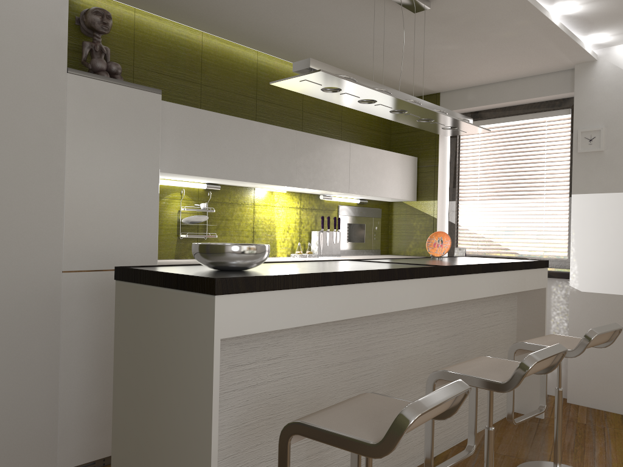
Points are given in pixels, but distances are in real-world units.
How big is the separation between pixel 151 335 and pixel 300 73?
1360 mm

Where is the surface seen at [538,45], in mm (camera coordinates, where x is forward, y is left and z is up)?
(3858, -1621, 1342)

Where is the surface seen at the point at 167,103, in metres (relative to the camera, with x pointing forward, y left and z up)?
(3.26, 0.87, 0.79)

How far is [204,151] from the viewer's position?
11.4ft

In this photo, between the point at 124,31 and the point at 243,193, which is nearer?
the point at 124,31

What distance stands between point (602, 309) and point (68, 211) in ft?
12.3

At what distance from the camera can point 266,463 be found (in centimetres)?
217

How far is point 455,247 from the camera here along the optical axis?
523cm

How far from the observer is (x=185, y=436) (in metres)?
1.81

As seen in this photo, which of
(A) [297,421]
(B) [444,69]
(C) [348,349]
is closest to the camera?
(A) [297,421]

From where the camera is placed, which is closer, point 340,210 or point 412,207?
point 340,210

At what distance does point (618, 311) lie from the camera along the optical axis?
13.2 feet

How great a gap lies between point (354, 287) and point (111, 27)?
2167mm

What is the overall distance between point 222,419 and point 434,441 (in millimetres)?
1634

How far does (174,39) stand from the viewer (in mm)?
3669

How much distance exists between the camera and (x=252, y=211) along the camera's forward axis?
4.21m

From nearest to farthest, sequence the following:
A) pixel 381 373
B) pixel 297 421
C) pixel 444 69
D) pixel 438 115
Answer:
pixel 297 421, pixel 381 373, pixel 438 115, pixel 444 69

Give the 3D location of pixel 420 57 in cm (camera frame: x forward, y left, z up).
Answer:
(417, -84, 136)

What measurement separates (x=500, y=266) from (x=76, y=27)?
9.52 ft

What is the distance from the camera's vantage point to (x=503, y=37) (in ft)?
12.2

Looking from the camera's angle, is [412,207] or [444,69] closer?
[444,69]

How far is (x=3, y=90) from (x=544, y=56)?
11.9 ft

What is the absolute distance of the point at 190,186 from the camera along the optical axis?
12.3 feet
